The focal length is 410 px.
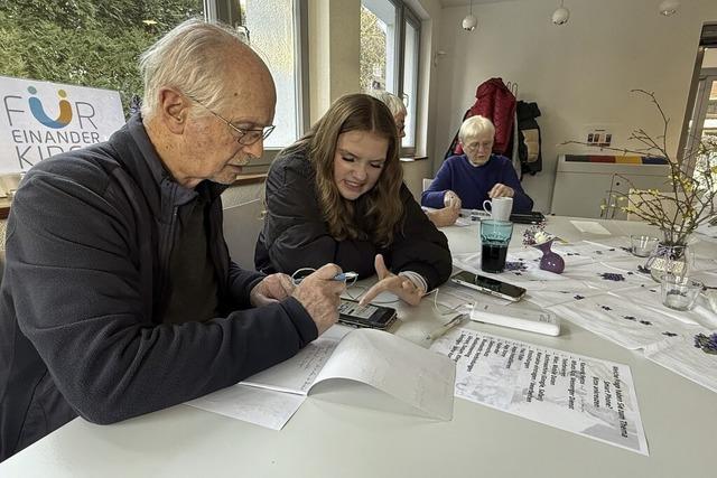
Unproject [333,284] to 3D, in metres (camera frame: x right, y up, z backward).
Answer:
(-0.05, -0.09, -0.78)

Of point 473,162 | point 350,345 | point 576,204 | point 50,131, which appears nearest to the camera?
point 350,345

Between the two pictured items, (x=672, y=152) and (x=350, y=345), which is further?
(x=672, y=152)

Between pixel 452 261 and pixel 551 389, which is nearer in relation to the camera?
pixel 551 389

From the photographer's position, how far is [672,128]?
4.34 metres

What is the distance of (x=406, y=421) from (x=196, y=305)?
0.56 meters

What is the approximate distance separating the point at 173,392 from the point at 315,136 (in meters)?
0.93

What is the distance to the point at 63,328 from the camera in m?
0.52

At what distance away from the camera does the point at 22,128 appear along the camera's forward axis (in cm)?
114

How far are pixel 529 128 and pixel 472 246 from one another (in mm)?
3448

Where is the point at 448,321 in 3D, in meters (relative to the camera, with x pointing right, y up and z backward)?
(0.20, -0.18, -0.89)

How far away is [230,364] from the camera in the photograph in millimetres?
599

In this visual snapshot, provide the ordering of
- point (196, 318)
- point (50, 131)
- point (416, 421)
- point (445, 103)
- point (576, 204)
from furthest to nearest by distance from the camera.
point (445, 103) → point (576, 204) → point (50, 131) → point (196, 318) → point (416, 421)

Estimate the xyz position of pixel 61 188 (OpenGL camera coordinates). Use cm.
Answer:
(-44, 7, -60)

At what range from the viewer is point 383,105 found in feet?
4.21

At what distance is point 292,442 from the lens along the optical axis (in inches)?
20.7

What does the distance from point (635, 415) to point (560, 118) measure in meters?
4.72

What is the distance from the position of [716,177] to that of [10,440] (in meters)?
2.10

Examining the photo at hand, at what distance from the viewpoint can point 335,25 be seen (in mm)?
2459

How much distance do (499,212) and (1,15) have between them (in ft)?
5.82

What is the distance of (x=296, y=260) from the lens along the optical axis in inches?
46.3

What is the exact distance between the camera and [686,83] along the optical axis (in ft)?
13.8

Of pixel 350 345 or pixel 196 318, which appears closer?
pixel 350 345
